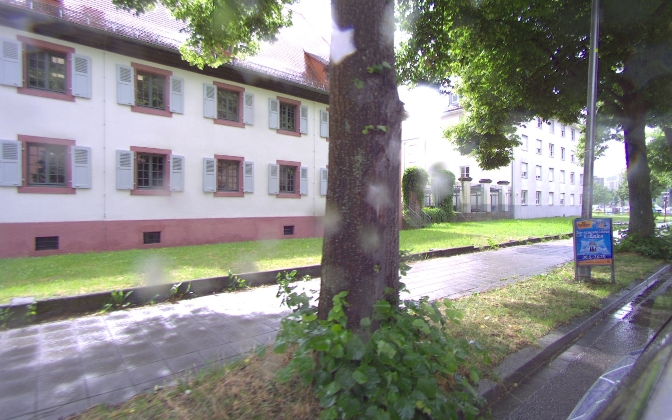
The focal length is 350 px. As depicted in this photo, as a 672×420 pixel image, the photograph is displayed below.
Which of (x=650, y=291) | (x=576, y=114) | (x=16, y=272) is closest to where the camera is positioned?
(x=16, y=272)

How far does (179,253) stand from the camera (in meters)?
9.86

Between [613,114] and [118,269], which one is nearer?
[118,269]

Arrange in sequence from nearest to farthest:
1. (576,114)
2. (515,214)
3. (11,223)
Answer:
(11,223) → (576,114) → (515,214)

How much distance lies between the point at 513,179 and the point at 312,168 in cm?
2455

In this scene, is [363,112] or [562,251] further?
[562,251]

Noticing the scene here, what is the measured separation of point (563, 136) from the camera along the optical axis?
137 ft

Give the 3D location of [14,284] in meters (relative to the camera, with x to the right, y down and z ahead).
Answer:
(-5.40, 1.29, 5.92)

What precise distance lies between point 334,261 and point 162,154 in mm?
9010

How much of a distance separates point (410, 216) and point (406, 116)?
2015 centimetres

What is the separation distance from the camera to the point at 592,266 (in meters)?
6.71

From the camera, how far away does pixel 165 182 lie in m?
13.6

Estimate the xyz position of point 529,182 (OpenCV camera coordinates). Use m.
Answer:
(20.20, -2.33, 35.45)

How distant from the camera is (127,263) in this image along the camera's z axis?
8.05 metres

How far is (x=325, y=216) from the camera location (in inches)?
729

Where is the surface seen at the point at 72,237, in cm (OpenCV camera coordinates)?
(-863, 102, 1160)

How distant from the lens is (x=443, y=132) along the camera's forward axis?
14843mm

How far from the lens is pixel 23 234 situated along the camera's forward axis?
35.5 ft

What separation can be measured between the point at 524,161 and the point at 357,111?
124 feet

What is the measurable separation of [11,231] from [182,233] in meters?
5.03

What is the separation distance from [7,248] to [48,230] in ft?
3.60

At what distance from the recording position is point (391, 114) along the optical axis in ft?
9.10

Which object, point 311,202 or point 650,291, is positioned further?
point 311,202
